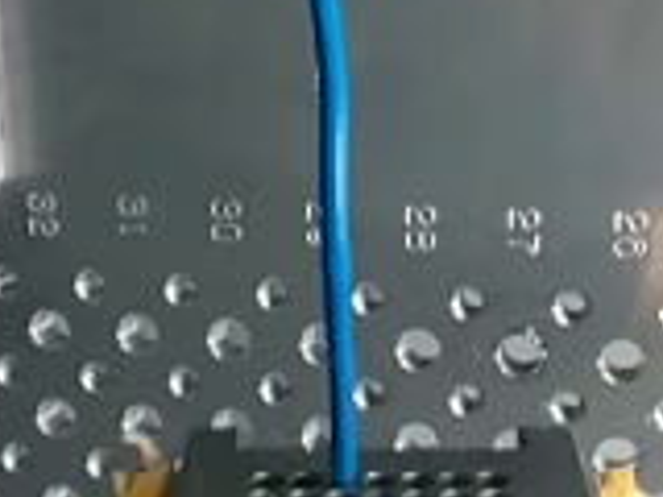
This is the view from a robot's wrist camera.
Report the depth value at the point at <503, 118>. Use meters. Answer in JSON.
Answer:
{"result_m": 0.235}
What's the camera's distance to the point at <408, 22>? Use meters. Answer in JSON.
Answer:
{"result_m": 0.236}
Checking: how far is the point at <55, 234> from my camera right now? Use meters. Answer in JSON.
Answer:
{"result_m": 0.262}
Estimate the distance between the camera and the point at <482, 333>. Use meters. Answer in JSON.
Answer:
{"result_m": 0.244}
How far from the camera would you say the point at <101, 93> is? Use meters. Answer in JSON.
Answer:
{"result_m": 0.253}
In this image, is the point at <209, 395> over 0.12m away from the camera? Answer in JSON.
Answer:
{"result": true}
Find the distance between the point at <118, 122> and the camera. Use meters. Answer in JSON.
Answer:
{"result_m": 0.254}
